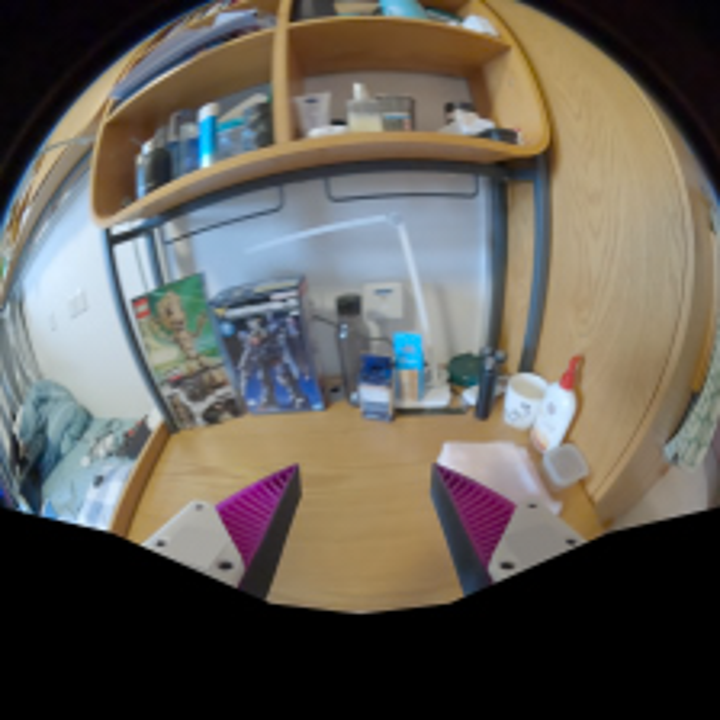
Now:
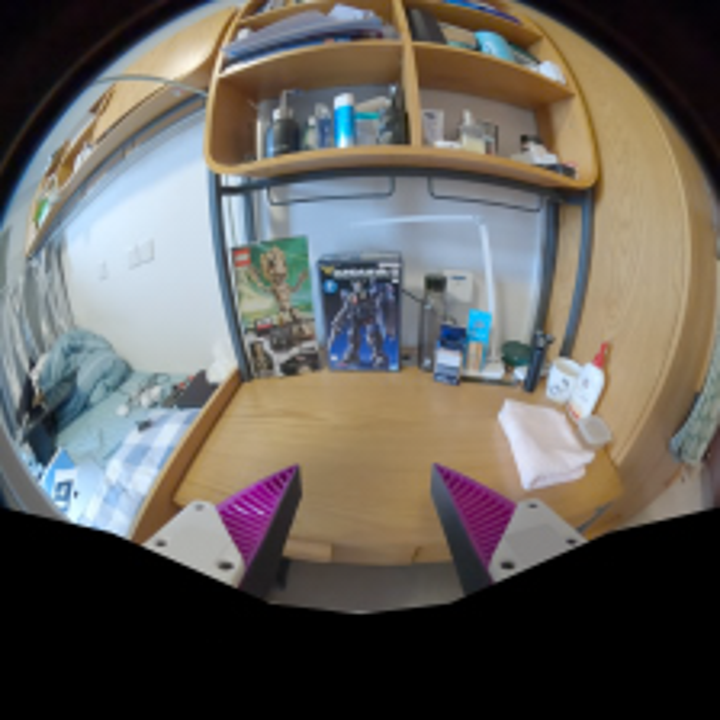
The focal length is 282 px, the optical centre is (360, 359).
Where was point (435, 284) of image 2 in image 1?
[347, 308]
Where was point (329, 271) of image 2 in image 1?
[222, 313]
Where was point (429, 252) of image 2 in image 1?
[346, 266]
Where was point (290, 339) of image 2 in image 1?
[204, 387]
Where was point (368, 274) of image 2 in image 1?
[262, 310]
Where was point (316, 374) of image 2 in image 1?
[239, 420]
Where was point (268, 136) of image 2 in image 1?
[139, 174]
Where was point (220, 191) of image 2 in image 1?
[111, 241]
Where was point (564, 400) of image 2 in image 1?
[526, 425]
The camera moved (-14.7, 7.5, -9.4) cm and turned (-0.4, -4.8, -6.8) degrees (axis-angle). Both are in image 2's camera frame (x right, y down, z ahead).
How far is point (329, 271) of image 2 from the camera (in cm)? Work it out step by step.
In image 1: (222, 313)
Lens distortion: too large to triangulate
Depth by eye ≈ 62.2 cm
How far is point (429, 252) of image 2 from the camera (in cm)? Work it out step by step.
In image 1: (346, 266)
Lens distortion: too large to triangulate
Depth by eye ≈ 75.2 cm
